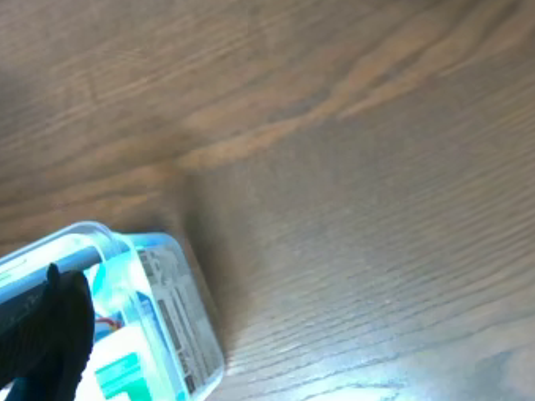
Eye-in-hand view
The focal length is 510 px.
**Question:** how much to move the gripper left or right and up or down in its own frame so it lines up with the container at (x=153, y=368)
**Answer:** It's 110mm to the left and 175mm down.

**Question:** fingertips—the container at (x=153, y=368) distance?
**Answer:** 248mm in a straight line.

